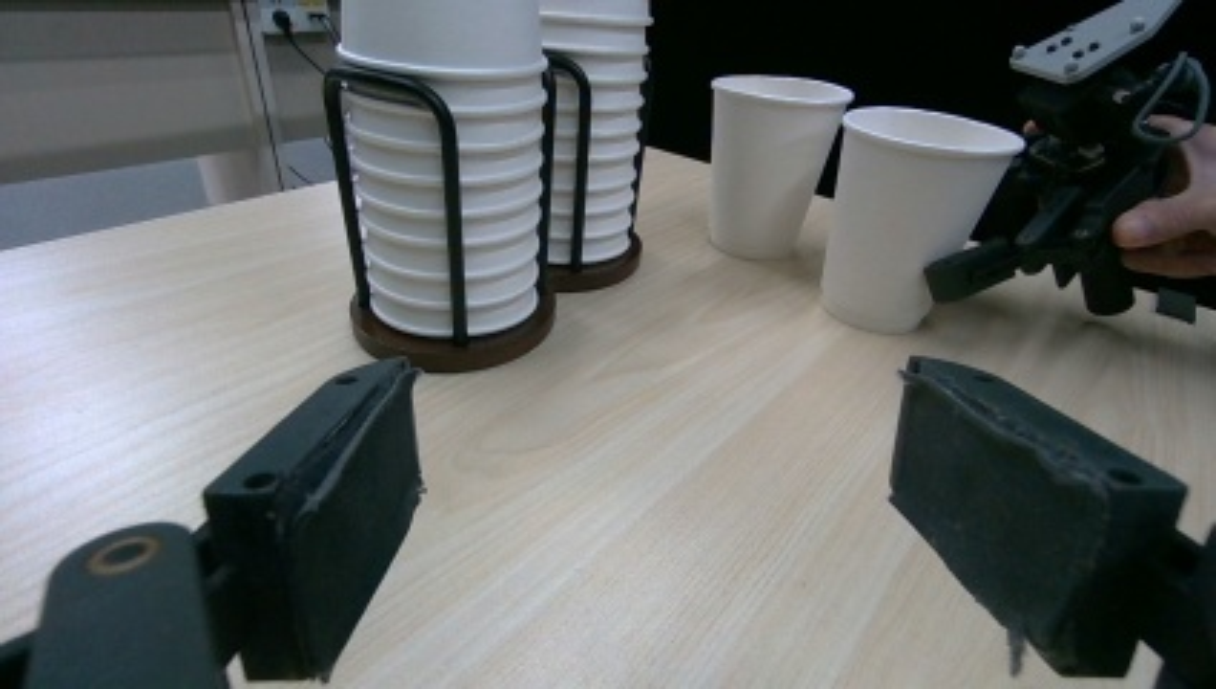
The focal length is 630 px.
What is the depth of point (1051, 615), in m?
0.067
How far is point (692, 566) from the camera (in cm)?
21.4
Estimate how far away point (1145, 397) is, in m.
0.320
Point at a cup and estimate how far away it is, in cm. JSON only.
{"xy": [927, 159], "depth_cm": 29.8}
